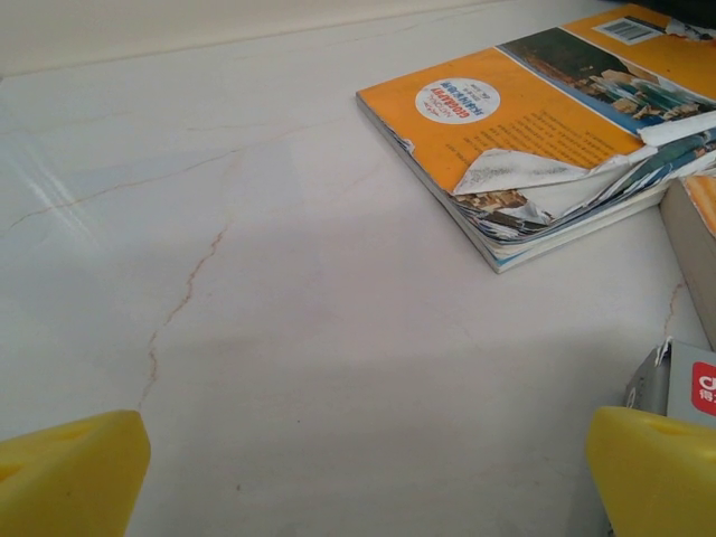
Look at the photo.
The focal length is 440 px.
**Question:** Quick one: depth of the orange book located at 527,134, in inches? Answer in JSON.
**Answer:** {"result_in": 9.1}

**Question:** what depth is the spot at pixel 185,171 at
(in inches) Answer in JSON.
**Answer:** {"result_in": 10.3}

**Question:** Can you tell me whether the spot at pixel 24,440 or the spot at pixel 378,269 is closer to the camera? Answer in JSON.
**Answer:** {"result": "spot at pixel 24,440"}

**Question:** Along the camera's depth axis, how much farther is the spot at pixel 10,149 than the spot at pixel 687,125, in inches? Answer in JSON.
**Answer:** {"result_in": 3.2}

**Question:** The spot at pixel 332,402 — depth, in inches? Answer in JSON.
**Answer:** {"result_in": 6.4}

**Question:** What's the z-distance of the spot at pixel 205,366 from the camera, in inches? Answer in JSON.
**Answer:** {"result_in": 7.0}

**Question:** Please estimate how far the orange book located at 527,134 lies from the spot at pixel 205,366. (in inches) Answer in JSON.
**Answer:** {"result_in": 7.7}

